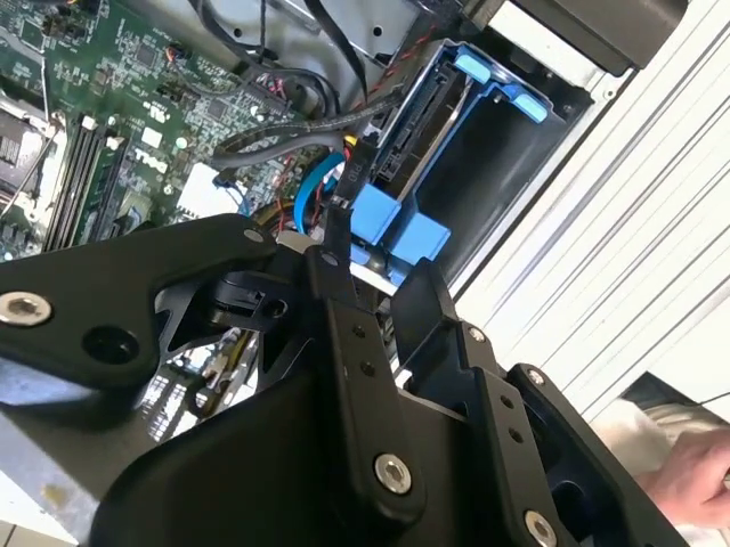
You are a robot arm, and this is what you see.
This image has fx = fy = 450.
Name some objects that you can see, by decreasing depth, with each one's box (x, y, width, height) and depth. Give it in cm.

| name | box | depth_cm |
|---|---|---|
| black cable | [184, 375, 25, 44] | 42.3 |
| black cable | [188, 0, 153, 116] | 33.1 |
| green circuit board | [0, 0, 322, 244] | 33.0 |
| black cable | [167, 50, 79, 48] | 32.9 |
| blue cable | [293, 153, 51, 81] | 26.0 |
| black cable | [211, 131, 133, 39] | 22.6 |
| black cable | [305, 0, 63, 103] | 22.1 |
| black cable | [213, 91, 190, 71] | 19.9 |

